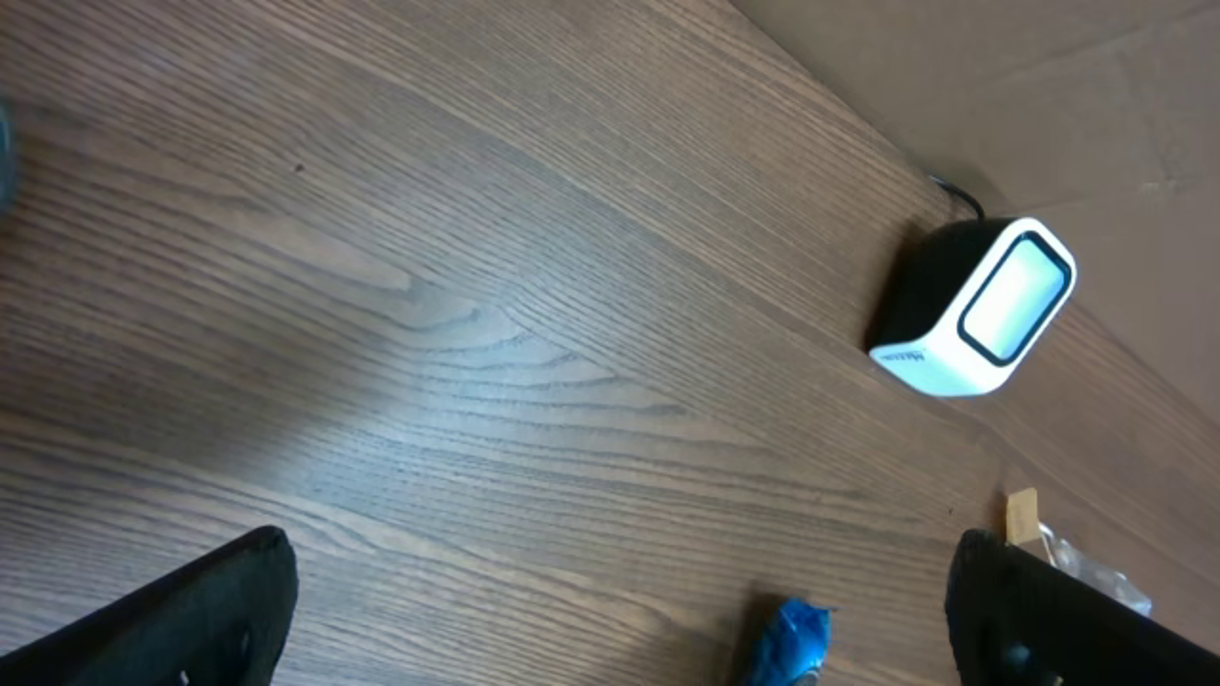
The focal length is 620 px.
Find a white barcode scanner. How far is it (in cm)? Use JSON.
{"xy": [984, 282], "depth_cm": 41.2}
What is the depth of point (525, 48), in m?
0.345
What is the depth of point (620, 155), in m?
0.374
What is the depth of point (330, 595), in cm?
30.9
